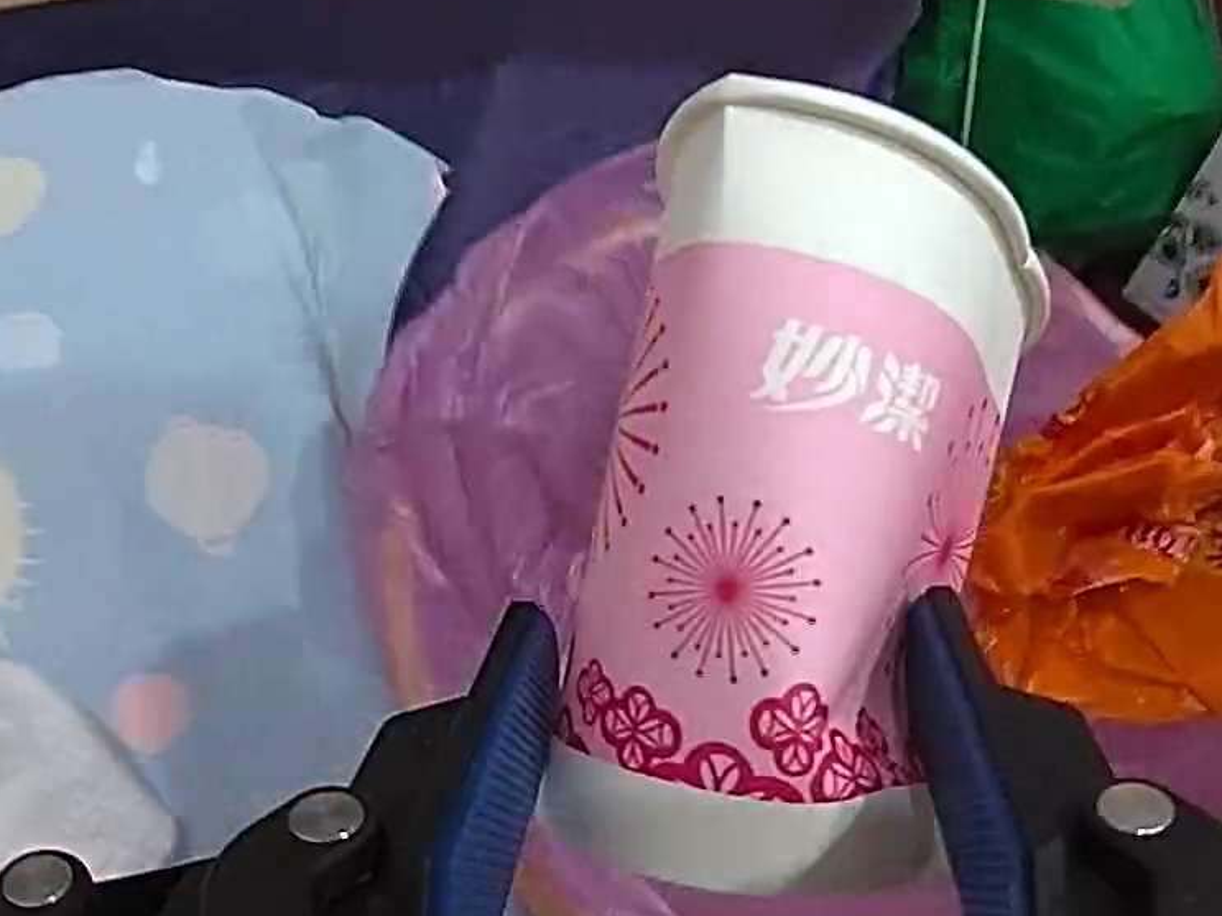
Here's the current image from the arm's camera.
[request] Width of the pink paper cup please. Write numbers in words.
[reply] five centimetres
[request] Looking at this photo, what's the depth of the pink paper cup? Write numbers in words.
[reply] twelve centimetres
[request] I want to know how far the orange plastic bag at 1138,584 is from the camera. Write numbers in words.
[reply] seventeen centimetres
